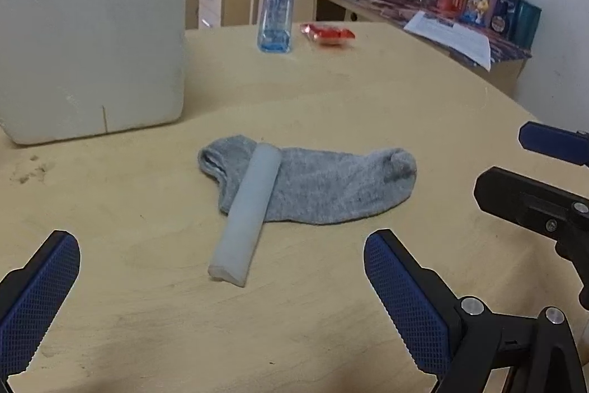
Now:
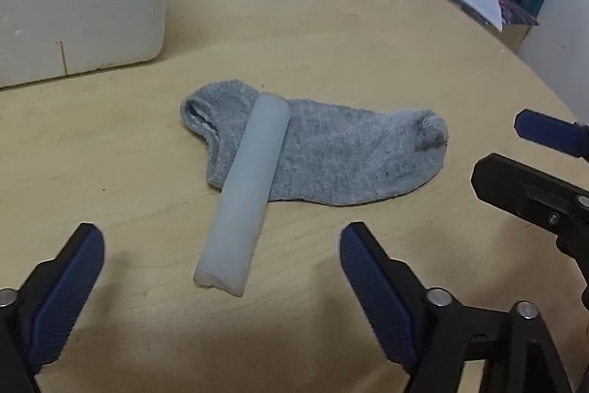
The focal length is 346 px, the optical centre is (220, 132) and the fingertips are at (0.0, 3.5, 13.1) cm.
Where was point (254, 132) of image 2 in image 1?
[253, 172]
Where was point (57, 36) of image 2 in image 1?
[100, 102]
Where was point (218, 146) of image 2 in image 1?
[227, 183]
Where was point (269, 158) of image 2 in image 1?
[265, 190]
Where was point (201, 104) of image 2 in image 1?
[213, 153]
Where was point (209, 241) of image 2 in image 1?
[219, 248]
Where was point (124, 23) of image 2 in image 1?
[152, 92]
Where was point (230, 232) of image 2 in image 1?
[234, 242]
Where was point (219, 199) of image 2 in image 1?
[226, 220]
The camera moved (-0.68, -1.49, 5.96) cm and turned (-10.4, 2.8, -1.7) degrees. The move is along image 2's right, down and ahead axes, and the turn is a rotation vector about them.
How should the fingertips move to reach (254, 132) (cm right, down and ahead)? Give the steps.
In image 1: (253, 172)
Lens distortion: small
With the camera's turn undone = (253, 172) rotated by (10.4, -2.8, 1.7) degrees = (236, 110)
Parallax in y = 110 − 132 = -22 px
Pixels from centre = 110 − 132 = -22 px
Depth = (focal length × move down − pixels from centre × move ahead) ÷ parallax = (346 × (-1.49) − (-22) × 5.96) ÷ (-22) = (-515.54 − (-131.12)) ÷ (-22) = -384.42 ÷ (-22) = 17.5 cm
Right of the camera = (x − centre x) × depth ÷ focal length = (254 − 220) × 17.5 ÷ 346 = 1.7 cm
Down from the camera = (y − centre y) × depth ÷ focal length = (132 − 132) × 17.5 ÷ 346 = 0.0 cm
Offset = (right, down, depth) − fingertips = (1.7, 0.0, 17.5) − (0.0, 3.5, 13.1) = (1.7, -3.5, 4.4) cm
Between the fingers? no
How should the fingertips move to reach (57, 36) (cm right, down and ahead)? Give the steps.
In image 1: (100, 102)
Lens distortion: too large to triangulate
Estimated depth ≈ 19.2 cm
Right of the camera ≈ -10.2 cm
Down from the camera ≈ -6.0 cm
Offset = (right, down, depth) − fingertips = (-10.2, -6.0, 19.2) − (0.0, 3.5, 13.1) = (-10.2, -9.5, 6.1) cm
Between the fingers? no
